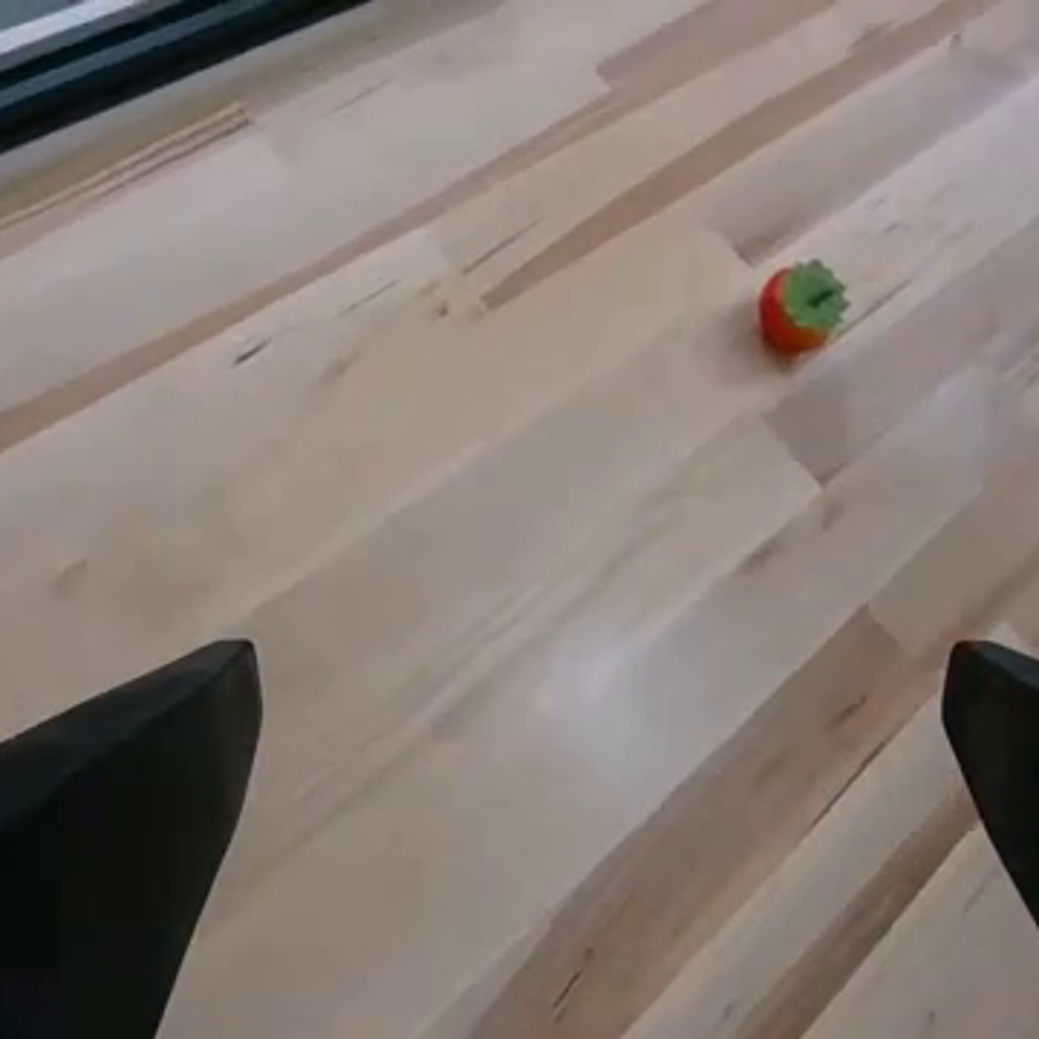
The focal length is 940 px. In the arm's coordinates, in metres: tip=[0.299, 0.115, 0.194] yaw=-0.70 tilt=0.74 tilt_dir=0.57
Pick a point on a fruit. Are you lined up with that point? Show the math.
Fruit: pixel (800, 298)
Spot straight below the gripper: (393, 806)
Gap right in the picture ≈ 0.148 m
Gap up in the picture ≈ 0.192 m
Picture right, in the arm's axes = (cos(yaw), sin(yaw)) = (cos(-0.70), sin(-0.70)) = (0.765, -0.644)
Picture up, in the arm's axes = (-sin(yaw), cos(yaw)) = (0.644, 0.765)
Move = gap right × picture right + gap up × picture up = 0.148 × (0.765, -0.644) + 0.192 × (0.644, 0.765) = (0.237, 0.052) m
Target = tip + move = (0.299, 0.115) + (0.237, 0.052) = (0.536, 0.167) m
Length of the move = √(0.237² + 0.052²) = 0.243 m
Lined up (within 0.02 m)? 0.243 ≥ 0.02, so no
